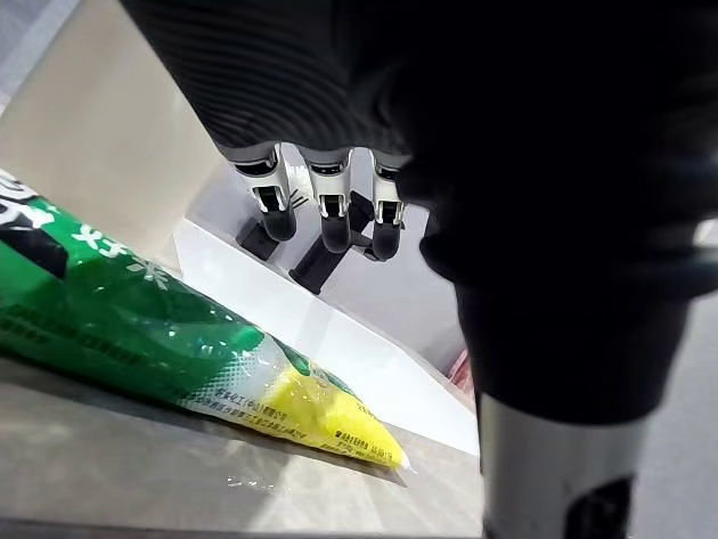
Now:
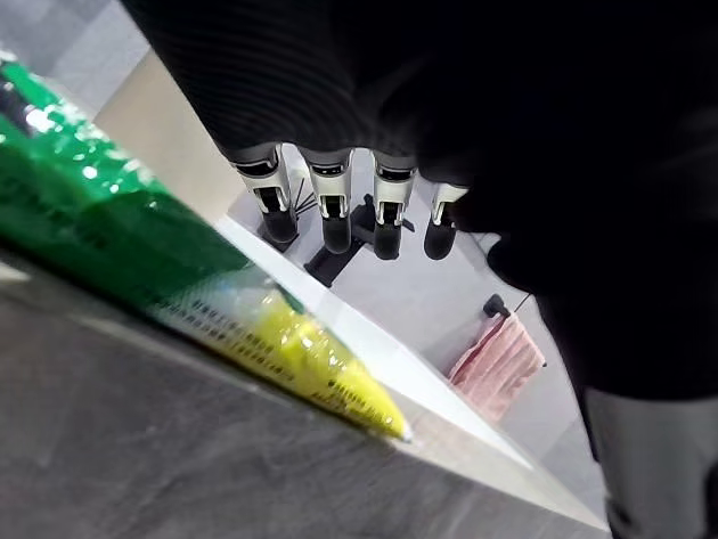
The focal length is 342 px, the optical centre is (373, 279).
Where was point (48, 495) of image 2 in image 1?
out of view
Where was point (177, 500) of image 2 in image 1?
out of view
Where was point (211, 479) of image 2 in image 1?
out of view
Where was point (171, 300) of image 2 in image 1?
on the gripper
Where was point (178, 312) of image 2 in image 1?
on the gripper
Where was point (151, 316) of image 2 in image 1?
on the gripper
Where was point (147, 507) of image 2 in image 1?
out of view
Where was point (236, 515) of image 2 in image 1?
out of view
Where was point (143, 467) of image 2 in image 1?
out of view
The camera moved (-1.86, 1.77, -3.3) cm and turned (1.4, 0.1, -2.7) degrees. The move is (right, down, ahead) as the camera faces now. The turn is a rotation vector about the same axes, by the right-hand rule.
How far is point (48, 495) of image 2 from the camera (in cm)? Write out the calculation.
Same point in image 1: out of view, so can't triangulate
Depth by eye ≈ 6.6 cm
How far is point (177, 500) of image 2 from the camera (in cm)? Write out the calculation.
Same point in image 1: out of view, so can't triangulate
Depth by eye ≈ 8.3 cm
